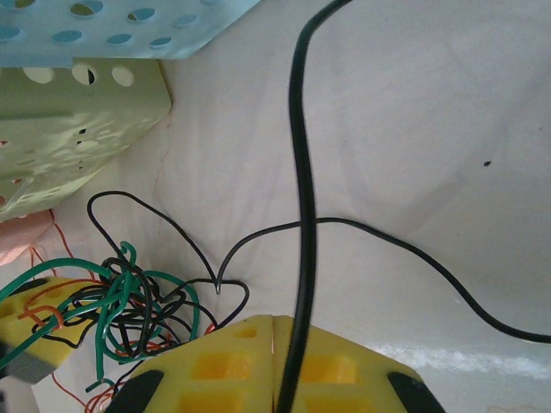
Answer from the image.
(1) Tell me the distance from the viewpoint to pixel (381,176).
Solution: 105 mm.
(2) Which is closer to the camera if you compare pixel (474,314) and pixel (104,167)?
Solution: Pixel (474,314).
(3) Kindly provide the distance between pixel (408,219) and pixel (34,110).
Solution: 122 mm.
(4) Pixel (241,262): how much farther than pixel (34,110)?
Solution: 43 mm.
